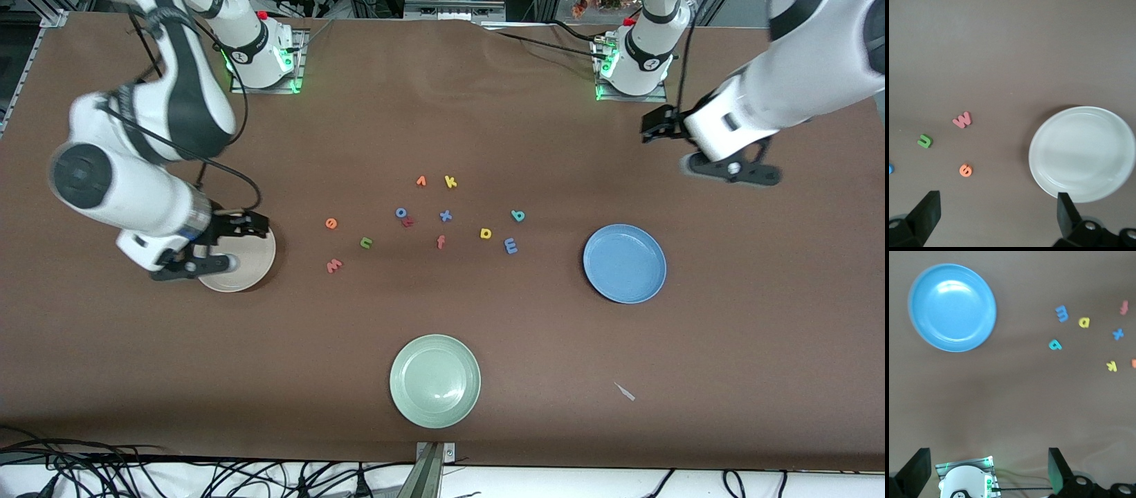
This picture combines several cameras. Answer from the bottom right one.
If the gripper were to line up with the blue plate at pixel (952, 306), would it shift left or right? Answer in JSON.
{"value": "left"}
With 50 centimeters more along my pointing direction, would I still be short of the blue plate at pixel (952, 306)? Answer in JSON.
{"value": false}
